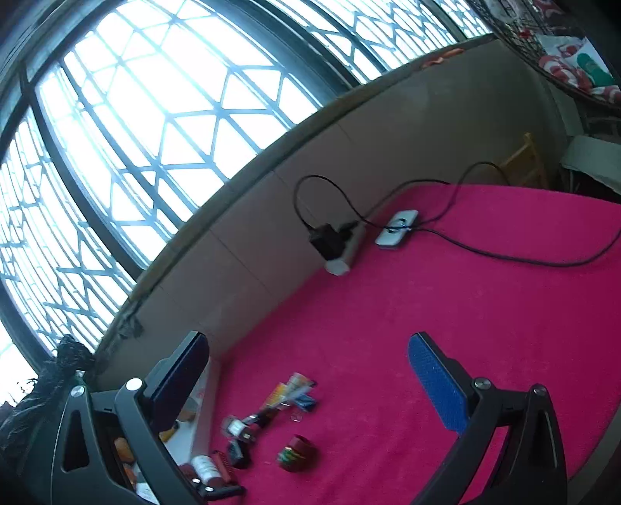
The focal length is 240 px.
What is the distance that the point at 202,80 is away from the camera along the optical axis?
584 millimetres

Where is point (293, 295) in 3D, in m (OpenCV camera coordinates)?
(-0.037, 0.082, 0.567)

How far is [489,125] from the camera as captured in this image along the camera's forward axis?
0.59 metres

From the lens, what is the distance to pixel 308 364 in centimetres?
34.7

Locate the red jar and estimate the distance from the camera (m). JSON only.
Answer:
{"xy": [297, 453], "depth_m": 0.200}

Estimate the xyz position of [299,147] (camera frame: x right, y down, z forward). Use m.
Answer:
(-0.023, -0.284, 0.550)

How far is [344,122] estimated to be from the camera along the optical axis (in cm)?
51.0

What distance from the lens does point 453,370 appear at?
71 mm

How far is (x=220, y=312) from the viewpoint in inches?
21.98

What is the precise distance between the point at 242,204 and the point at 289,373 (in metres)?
0.36

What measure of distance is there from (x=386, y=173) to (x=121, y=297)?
3.208 feet

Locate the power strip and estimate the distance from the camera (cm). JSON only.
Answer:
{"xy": [339, 266], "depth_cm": 47.8}

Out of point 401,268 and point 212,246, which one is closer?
point 401,268

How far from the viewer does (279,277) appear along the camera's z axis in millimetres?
569

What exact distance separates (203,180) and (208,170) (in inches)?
1.34

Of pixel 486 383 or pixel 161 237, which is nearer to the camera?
pixel 486 383

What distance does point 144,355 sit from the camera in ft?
1.77

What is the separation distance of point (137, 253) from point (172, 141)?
0.38 m

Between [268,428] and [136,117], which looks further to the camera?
[136,117]
